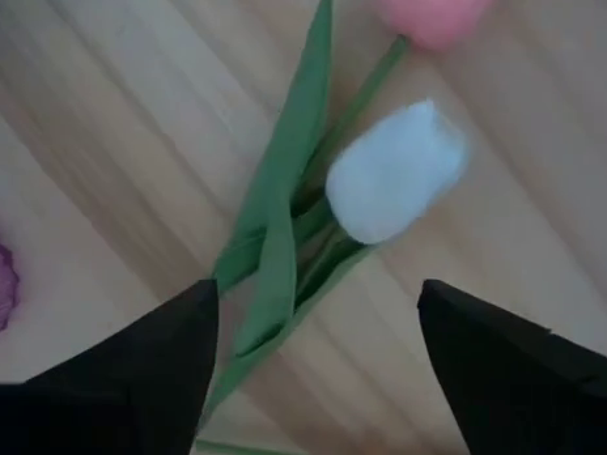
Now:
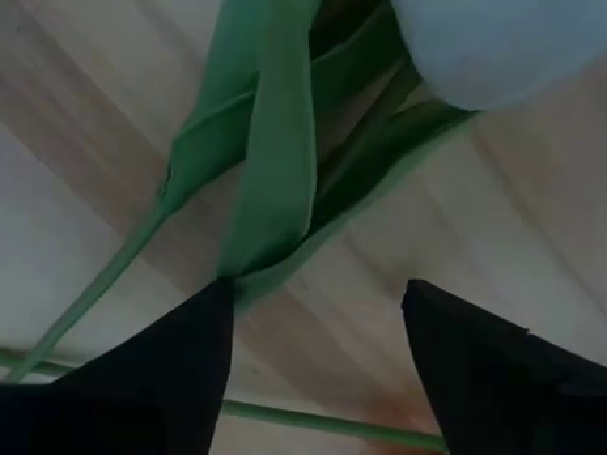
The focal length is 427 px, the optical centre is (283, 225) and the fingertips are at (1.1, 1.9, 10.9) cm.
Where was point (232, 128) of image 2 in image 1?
[250, 254]
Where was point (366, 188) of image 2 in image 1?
[322, 281]
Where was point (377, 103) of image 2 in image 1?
[328, 238]
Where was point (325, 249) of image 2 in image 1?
[304, 326]
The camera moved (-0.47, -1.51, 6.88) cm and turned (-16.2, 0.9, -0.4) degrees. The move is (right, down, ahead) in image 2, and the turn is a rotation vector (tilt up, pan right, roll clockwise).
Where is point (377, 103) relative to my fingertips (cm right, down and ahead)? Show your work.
Match in image 1: (328, 238)
Lens distortion: small
Without the rotation = (328, 238) rotated by (16.2, -0.9, 0.4) degrees = (323, 115)
Disparity in x = 323 - 377 = -54 px
Pixels from centre = 323 - 283 = 40 px
Depth = (focal length * move right - pixels from centre * move ahead) / disparity = (427 * (-0.47) - 40 * 6.88) / (-54) = (-200.69 - 275.2) / (-54) = -475.89 / (-54) = 8.8 cm
Right of the camera = (x - centre x) * depth / focal length = (377 - 283) * 8.8 / 427 = 1.9 cm
Down from the camera = (y - centre y) * depth / focal length = (103 - 225) * 8.8 / 427 = -2.5 cm
Offset = (right, down, depth) - fingertips = (1.9, -2.5, 8.8) - (1.1, 1.9, 10.9) = (0.8, -4.4, -2.1) cm
Between the fingers? no
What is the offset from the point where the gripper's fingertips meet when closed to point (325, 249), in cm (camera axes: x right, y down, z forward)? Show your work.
Match in image 1: (304, 326)
Lens distortion: small
Without the rotation = (304, 326) rotated by (16.2, -0.9, 0.4) degrees = (297, 204)
Disparity in y = 204 - 249 = -45 px
Pixels from centre = 204 - 225 = -21 px
Depth = (focal length * move down - pixels from centre * move ahead) / disparity = (427 * (-1.51) - (-21) * 6.88) / (-45) = (-644.77 - (-144.48)) / (-45) = -500.29 / (-45) = 11.1 cm
Right of the camera = (x - centre x) * depth / focal length = (325 - 283) * 11.1 / 427 = 1.1 cm
Down from the camera = (y - centre y) * depth / focal length = (249 - 225) * 11.1 / 427 = 0.6 cm
Offset = (right, down, depth) - fingertips = (1.1, 0.6, 11.1) - (1.1, 1.9, 10.9) = (0.0, -1.3, 0.2) cm
Between the fingers? maybe
